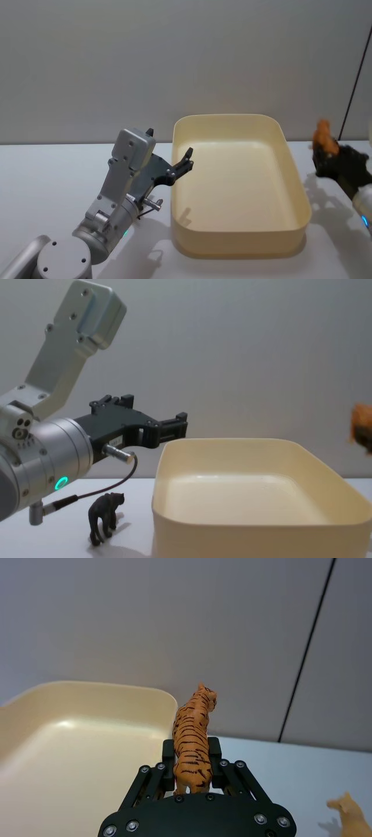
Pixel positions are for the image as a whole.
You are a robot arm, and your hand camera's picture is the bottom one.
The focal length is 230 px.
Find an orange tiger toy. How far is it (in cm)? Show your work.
Pixel: (195, 727)
Endpoints: (172, 737), (207, 739)
Size in pixels = sqrt((207 - 172)^2 + (739 - 737)^2) = 35 px
Actual size ≈ 2.5 cm
Distance = focal length * actual size / size in pixels = 230 * 2.5 / 35 = 16.4 cm
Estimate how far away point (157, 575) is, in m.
0.278
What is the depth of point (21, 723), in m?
0.349
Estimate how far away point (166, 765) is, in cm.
15.0
